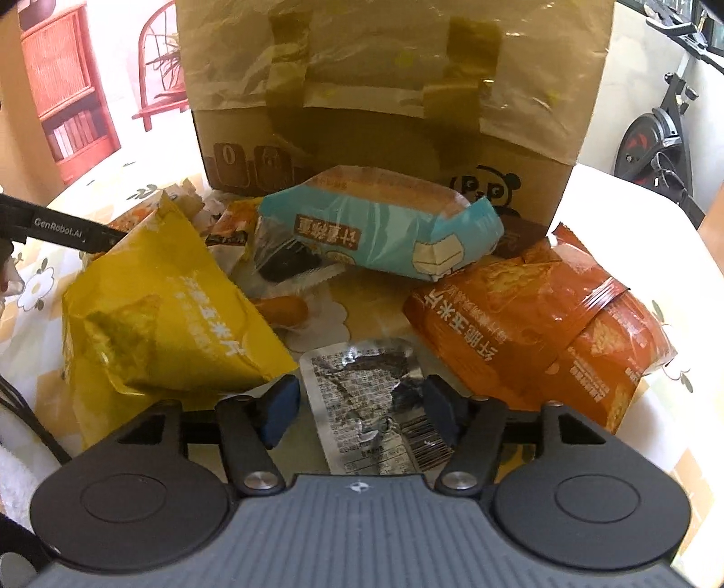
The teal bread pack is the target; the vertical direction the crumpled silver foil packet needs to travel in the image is up.
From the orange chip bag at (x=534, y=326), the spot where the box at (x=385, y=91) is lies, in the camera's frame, 58 millimeters left, 131 millimeters up and 39 millimeters forward.
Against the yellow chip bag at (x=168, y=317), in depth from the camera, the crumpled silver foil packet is farther.
